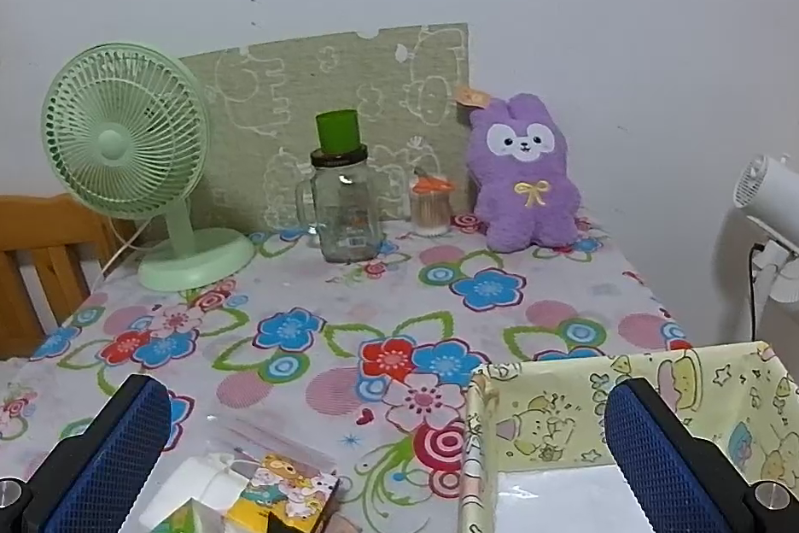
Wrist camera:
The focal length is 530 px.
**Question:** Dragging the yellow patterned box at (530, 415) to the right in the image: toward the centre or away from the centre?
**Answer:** away from the centre

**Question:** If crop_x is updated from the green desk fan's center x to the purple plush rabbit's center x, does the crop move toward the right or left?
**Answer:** right

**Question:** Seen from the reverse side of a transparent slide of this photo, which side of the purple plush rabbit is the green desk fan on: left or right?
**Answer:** right

